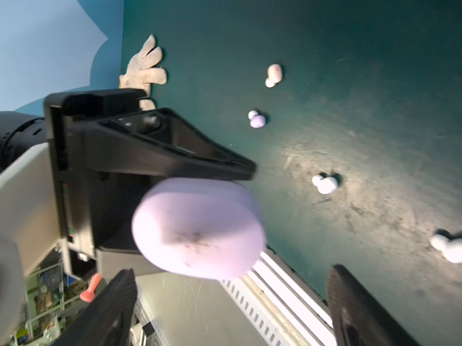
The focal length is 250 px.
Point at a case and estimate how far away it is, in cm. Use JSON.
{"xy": [198, 229], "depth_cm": 10.1}
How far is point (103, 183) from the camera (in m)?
0.13
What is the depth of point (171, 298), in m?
0.60
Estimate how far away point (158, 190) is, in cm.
10.4
